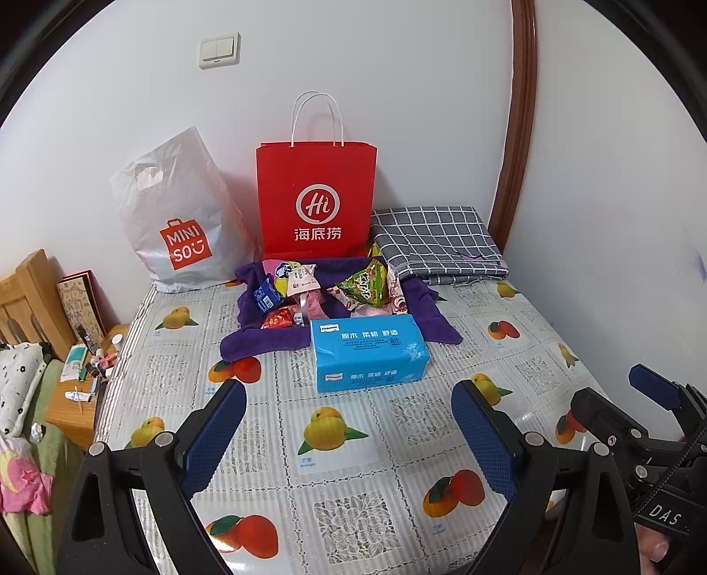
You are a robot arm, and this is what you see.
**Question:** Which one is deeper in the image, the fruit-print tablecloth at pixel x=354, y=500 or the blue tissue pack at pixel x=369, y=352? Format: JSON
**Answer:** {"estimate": "blue tissue pack"}

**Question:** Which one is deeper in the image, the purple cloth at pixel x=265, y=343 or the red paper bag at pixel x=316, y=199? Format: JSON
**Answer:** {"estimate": "red paper bag"}

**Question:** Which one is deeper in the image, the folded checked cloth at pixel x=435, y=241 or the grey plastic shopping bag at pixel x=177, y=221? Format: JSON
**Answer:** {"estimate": "folded checked cloth"}

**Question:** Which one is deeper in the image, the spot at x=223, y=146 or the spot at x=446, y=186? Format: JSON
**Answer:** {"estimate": "spot at x=446, y=186"}

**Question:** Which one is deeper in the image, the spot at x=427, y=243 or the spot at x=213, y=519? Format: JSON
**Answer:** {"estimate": "spot at x=427, y=243"}

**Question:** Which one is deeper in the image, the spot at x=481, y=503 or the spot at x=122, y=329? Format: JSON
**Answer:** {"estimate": "spot at x=122, y=329"}

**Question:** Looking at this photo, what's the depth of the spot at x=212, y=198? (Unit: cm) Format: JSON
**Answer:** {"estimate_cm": 40.6}

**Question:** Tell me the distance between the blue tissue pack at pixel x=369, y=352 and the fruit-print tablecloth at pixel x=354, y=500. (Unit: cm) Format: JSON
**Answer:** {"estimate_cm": 18.5}

